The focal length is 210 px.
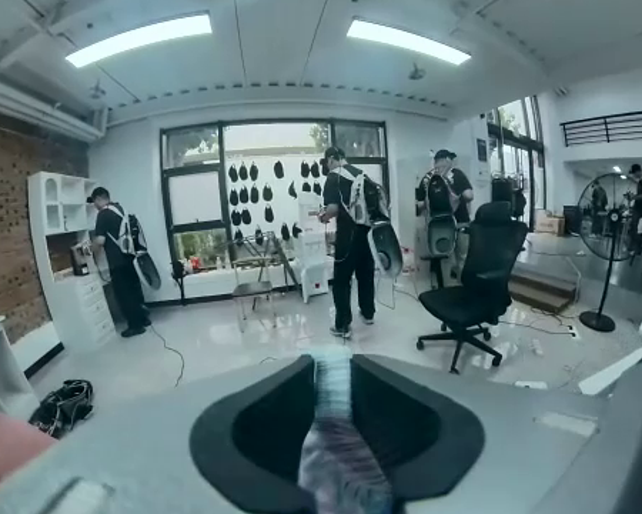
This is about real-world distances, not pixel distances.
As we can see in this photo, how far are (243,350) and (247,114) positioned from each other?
10.288 feet

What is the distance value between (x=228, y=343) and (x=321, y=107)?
3414 mm

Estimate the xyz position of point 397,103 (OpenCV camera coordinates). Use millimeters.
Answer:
(1245, -2532, 2972)

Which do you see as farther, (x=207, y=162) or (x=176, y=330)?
(x=207, y=162)

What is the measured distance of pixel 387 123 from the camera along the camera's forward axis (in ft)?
10.490

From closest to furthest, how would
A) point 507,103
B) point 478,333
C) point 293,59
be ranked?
point 478,333, point 293,59, point 507,103

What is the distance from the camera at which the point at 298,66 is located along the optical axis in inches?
83.55

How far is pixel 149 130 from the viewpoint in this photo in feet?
7.975

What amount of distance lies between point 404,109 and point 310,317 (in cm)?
354.6

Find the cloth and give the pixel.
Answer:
(338, 477)

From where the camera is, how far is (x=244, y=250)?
3273 mm

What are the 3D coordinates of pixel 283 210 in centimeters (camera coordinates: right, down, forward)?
(-59.7, -73.0, 332.7)

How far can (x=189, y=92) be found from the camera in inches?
90.15

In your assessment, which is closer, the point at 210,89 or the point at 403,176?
the point at 210,89

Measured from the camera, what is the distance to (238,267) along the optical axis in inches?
123.96

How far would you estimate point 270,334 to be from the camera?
2075mm

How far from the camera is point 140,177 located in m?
2.550

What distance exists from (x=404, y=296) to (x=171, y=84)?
161.73 inches
